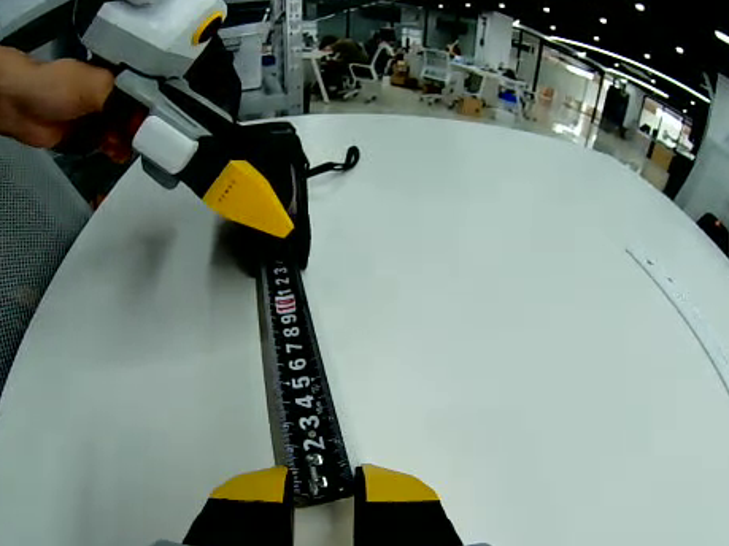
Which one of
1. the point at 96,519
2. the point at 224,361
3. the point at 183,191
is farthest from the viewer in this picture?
the point at 183,191

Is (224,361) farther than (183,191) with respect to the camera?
No

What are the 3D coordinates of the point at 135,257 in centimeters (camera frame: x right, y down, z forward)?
(-18.0, -1.5, 22.3)

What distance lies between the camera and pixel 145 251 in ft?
0.75

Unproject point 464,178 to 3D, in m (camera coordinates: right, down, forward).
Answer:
(0.118, -0.110, 0.370)

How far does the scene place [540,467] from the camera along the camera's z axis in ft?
0.41

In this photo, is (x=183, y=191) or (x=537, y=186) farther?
(x=537, y=186)

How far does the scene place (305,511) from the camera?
103 mm

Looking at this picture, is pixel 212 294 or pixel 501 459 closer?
pixel 501 459

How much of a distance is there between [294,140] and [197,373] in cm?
14.9

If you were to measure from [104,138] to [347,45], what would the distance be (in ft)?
15.78

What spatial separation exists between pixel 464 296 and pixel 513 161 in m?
0.35

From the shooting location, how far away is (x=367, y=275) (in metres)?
0.22

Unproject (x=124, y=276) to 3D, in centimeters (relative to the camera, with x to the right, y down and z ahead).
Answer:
(-17.7, 0.0, 20.5)

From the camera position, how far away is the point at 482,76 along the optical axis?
3.93 m

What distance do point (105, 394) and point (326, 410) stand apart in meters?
0.12

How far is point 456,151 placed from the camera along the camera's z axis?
0.45 m

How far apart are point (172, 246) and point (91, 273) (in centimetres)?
7.5

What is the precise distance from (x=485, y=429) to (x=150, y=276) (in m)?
0.23

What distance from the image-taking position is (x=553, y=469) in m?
0.12

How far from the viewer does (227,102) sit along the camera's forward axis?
2.942 feet

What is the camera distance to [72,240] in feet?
0.82

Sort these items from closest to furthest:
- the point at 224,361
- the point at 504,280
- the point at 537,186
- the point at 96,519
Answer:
1. the point at 96,519
2. the point at 224,361
3. the point at 504,280
4. the point at 537,186
